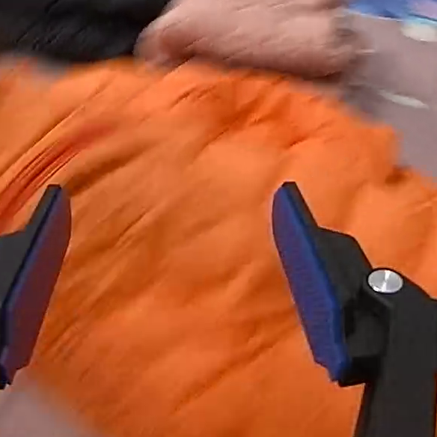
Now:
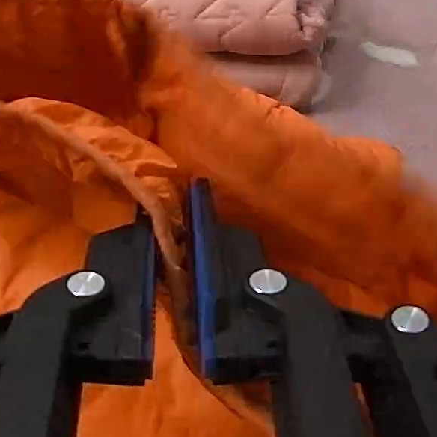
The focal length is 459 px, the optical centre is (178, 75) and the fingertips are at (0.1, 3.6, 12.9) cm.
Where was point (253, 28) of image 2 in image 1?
[299, 56]
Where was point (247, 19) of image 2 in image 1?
[296, 50]
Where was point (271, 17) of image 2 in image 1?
[312, 51]
